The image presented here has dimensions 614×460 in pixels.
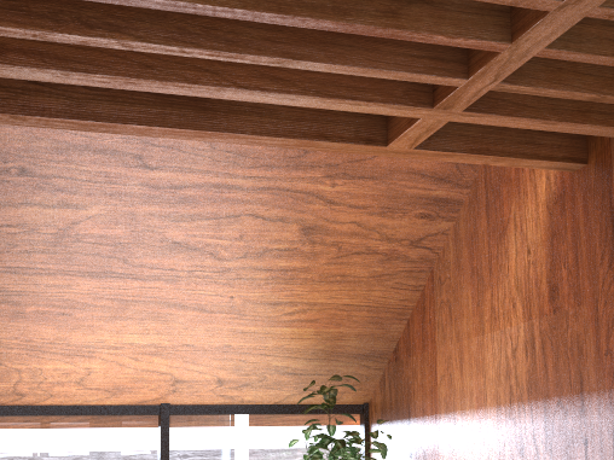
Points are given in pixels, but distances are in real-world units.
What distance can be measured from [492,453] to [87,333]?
6.84 ft

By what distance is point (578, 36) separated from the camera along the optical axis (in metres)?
2.96

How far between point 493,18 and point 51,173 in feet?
7.62

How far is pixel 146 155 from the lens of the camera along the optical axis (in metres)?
4.58

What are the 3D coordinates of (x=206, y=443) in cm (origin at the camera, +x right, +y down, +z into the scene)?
(-56, 119, 596)

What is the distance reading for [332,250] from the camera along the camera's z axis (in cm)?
520

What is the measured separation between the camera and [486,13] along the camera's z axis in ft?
9.48

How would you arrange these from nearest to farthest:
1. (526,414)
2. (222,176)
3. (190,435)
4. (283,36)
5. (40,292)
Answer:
(283,36) → (526,414) → (222,176) → (40,292) → (190,435)

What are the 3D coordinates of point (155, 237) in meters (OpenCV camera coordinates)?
(-0.69, 0.03, 4.95)

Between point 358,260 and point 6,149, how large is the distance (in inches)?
69.0

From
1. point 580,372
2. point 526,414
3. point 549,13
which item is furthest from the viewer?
point 526,414

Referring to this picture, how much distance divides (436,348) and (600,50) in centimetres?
260

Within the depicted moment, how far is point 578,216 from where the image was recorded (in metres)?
4.07

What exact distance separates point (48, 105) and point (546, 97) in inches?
63.6

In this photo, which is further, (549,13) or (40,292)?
(40,292)

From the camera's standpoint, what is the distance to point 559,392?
4128mm

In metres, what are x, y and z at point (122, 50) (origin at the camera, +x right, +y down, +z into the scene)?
(-0.53, -0.52, 3.16)

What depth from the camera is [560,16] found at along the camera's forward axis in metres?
2.71

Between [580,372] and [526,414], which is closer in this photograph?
[580,372]

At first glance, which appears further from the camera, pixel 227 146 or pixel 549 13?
pixel 227 146

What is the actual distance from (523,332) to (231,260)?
148 centimetres

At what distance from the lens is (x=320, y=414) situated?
6.18 m

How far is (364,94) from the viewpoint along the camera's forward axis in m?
3.35
